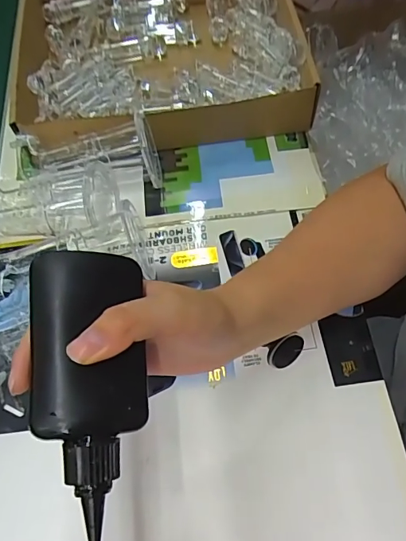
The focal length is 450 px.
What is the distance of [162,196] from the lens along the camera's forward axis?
1.537 ft

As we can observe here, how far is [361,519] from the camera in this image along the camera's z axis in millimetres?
295

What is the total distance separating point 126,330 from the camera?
21.3 centimetres

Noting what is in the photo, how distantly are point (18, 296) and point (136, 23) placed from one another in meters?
0.41

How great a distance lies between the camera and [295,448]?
32.8cm

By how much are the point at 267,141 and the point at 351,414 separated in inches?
12.05

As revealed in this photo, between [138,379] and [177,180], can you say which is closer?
[138,379]

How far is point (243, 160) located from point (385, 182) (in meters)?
0.17

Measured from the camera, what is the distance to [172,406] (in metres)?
0.34

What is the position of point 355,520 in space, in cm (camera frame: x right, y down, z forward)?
(10.8, 17.8, 29.5)

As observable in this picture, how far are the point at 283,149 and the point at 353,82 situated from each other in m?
0.35

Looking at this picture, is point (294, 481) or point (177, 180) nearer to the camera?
point (294, 481)

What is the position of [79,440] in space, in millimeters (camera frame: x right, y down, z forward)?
(-57, 79, 203)

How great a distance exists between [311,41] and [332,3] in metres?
0.13

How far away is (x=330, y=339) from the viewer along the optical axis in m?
0.37

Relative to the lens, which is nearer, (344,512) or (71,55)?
(344,512)

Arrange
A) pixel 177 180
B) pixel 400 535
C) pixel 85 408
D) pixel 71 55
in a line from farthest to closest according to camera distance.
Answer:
1. pixel 71 55
2. pixel 177 180
3. pixel 400 535
4. pixel 85 408

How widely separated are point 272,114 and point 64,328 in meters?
0.35

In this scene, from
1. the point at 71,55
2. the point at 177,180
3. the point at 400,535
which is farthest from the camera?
the point at 71,55

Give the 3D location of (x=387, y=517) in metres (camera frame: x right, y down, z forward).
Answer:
(0.130, 0.174, 0.292)

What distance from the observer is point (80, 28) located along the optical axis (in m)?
0.63

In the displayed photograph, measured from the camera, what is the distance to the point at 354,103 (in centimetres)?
70.1

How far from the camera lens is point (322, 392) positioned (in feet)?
1.13
